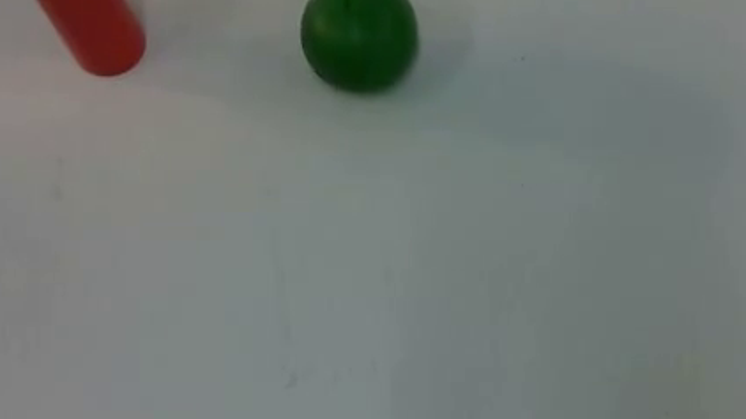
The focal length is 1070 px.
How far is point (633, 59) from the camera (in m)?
0.43
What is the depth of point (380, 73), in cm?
41.0
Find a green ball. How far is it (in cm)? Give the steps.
Location: (359, 20)
Opposite edges: (301, 31), (416, 31)
Size in the image = 416 − 301 = 115 px
Physical size ≈ 4.3 cm
Distance from the camera = focal length × physical size / size in the image = 1070 × 4.3 / 115 = 40.0 cm
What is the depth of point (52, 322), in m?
0.40
